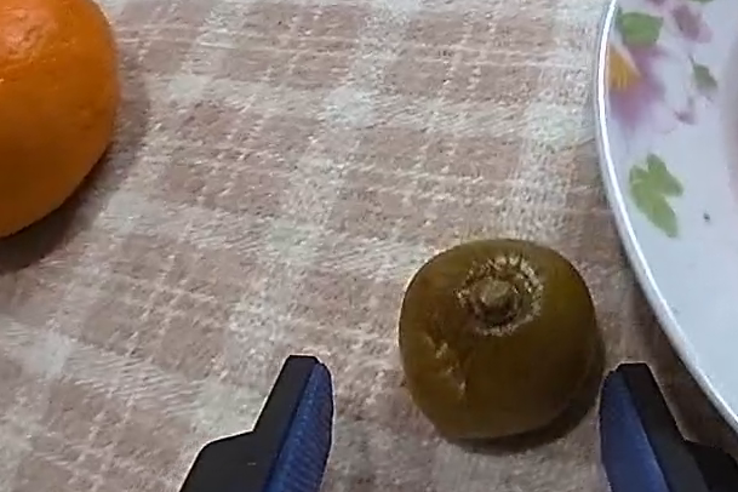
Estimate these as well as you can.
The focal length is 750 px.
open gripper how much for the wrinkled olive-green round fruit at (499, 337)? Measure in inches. 1.2 inches.
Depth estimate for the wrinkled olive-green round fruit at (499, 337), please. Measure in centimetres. 10.8 centimetres.
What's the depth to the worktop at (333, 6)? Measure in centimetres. 19.8 centimetres.
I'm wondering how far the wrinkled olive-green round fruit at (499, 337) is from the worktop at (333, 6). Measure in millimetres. 122 millimetres.
